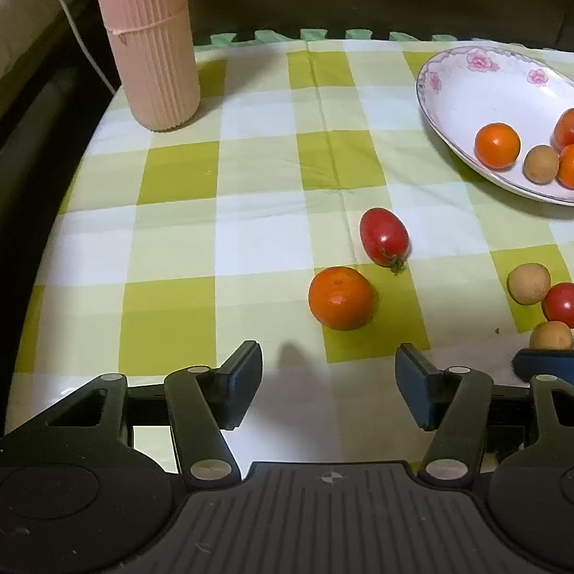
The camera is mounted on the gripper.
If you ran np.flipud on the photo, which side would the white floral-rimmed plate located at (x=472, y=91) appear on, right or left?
right
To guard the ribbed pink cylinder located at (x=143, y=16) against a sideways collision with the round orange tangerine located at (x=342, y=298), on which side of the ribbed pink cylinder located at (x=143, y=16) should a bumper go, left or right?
right
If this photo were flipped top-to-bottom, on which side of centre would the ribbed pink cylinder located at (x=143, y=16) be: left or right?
left
